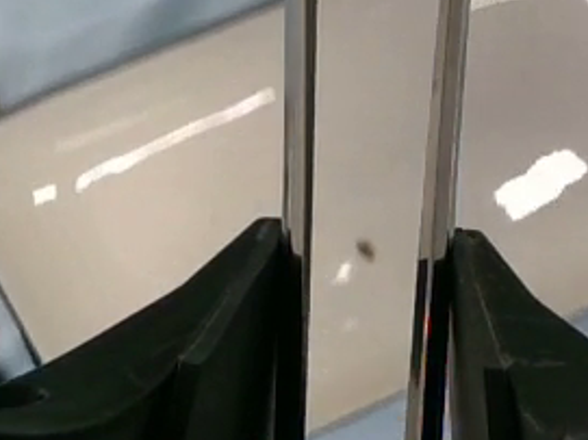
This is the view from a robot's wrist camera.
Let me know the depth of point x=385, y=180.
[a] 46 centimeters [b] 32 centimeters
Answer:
b
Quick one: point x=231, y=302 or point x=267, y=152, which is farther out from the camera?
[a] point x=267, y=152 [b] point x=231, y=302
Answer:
a
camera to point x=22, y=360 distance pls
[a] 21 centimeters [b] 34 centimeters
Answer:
b
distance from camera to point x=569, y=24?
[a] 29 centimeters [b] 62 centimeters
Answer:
a
